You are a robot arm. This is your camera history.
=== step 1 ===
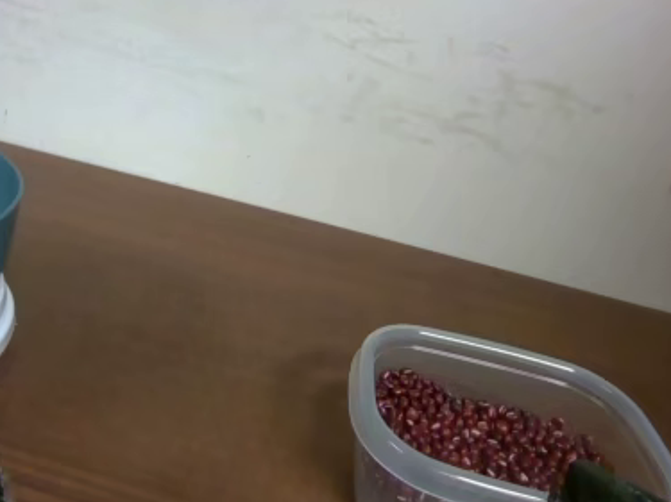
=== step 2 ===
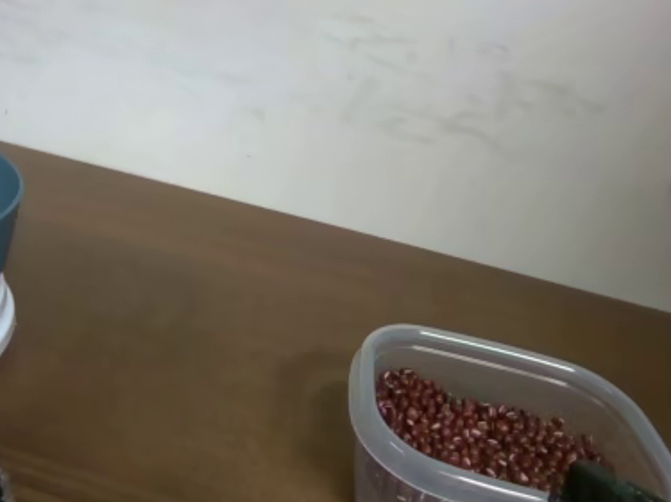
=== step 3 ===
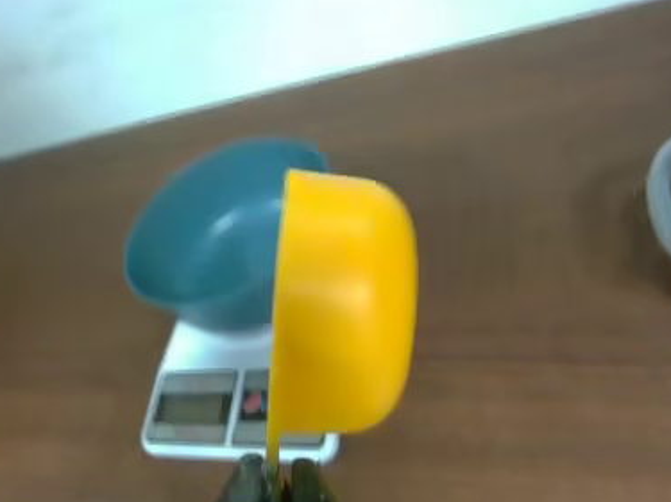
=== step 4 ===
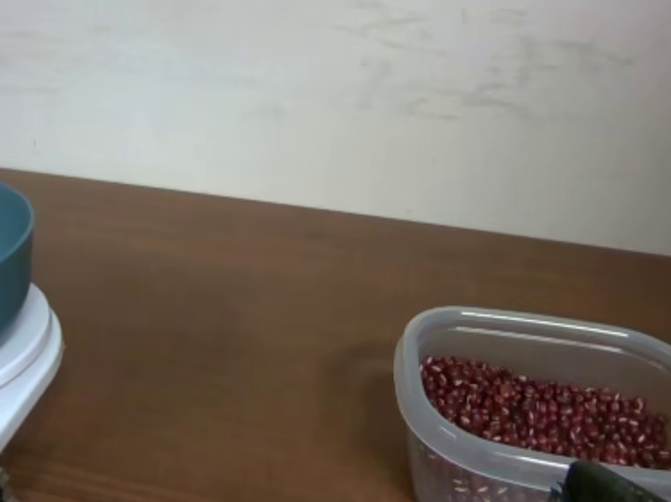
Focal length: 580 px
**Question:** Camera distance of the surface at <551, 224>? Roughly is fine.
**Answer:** 628mm

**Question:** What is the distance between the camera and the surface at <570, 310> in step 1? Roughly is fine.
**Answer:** 602mm

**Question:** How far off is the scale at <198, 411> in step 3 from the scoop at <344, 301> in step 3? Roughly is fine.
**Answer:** 352mm

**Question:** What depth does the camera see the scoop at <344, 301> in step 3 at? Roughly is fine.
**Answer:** 94mm

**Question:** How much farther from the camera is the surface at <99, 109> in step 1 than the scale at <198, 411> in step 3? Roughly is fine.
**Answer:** 175mm

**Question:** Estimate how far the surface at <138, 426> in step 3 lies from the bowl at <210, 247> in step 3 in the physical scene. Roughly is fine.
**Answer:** 157mm

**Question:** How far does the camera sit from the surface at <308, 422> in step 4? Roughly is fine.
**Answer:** 345mm

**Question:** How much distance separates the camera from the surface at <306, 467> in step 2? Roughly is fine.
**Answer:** 324mm

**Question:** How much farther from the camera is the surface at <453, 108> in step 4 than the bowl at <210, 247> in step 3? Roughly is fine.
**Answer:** 88mm

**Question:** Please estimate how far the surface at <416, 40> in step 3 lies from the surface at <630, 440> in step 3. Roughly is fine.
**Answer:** 481mm

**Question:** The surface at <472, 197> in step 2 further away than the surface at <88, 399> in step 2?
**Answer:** yes

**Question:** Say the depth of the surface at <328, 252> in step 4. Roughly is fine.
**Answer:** 545mm

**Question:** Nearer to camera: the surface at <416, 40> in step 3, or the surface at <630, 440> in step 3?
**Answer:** the surface at <630, 440> in step 3

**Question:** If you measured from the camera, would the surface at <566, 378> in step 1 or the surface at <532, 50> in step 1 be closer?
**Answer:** the surface at <566, 378> in step 1

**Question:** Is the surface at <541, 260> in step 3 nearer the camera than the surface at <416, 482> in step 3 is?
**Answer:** no

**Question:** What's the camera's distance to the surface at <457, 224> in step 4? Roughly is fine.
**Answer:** 632mm

